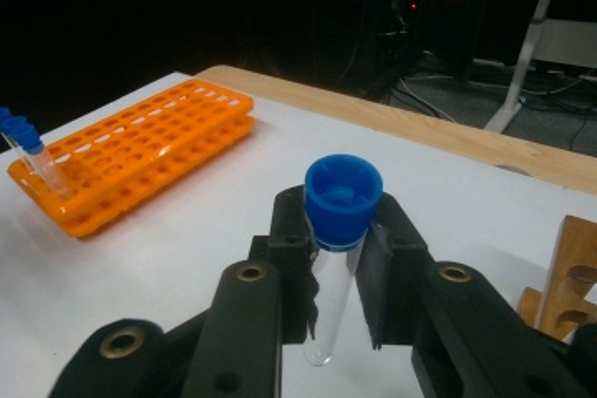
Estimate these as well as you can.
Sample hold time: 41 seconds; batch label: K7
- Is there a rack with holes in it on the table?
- Yes, there is a rack with holes on the table.
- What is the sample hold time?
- The sample hold time is 41 seconds.
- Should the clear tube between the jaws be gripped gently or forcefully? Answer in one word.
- Gently
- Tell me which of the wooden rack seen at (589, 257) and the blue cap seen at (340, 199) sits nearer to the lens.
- The blue cap
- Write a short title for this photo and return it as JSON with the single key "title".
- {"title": "Robot Gripper at a Lab Table"}
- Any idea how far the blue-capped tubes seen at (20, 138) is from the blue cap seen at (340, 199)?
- About 29.2 centimeters
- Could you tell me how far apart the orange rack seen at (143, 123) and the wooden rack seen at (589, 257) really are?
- About 40.7 centimeters
